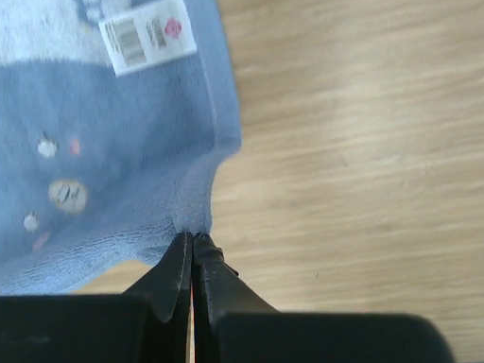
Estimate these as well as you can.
[request] How long is the white label?
[reply] roughly 5.0 centimetres
[request] Where along the depth axis is the white label, counting from the camera?
[reply] roughly 20.8 centimetres
